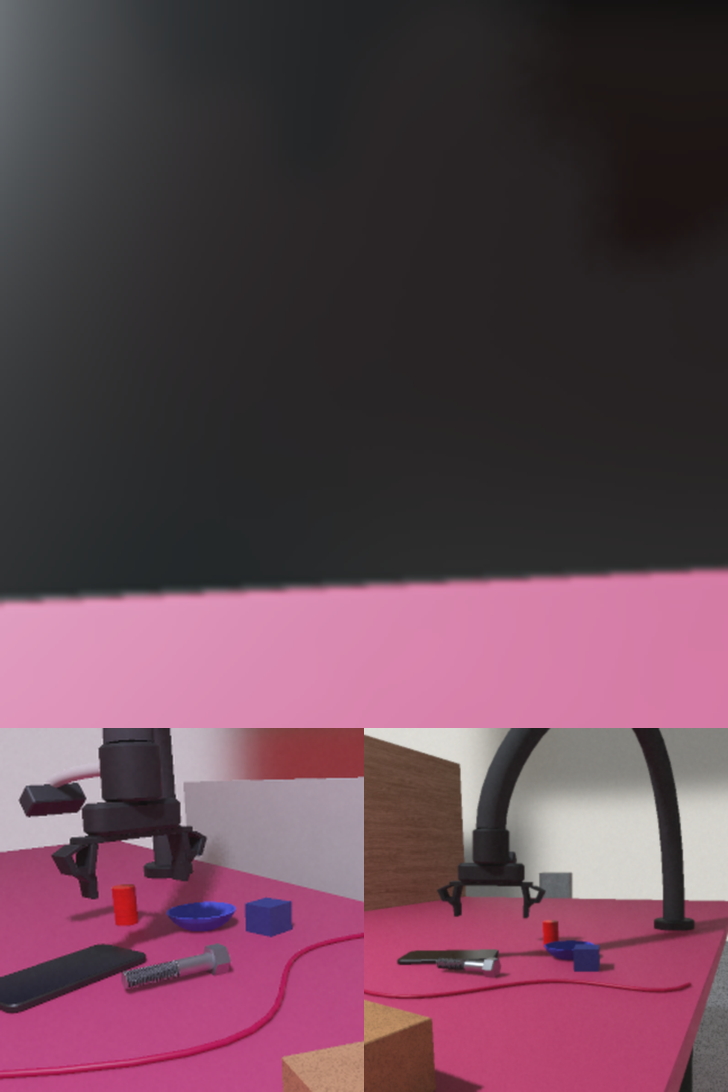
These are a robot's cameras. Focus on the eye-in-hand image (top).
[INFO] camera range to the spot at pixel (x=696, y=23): 15.5 cm
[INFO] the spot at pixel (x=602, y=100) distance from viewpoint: 15.9 cm
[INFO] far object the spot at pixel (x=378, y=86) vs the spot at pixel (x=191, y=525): The spot at pixel (x=191, y=525)
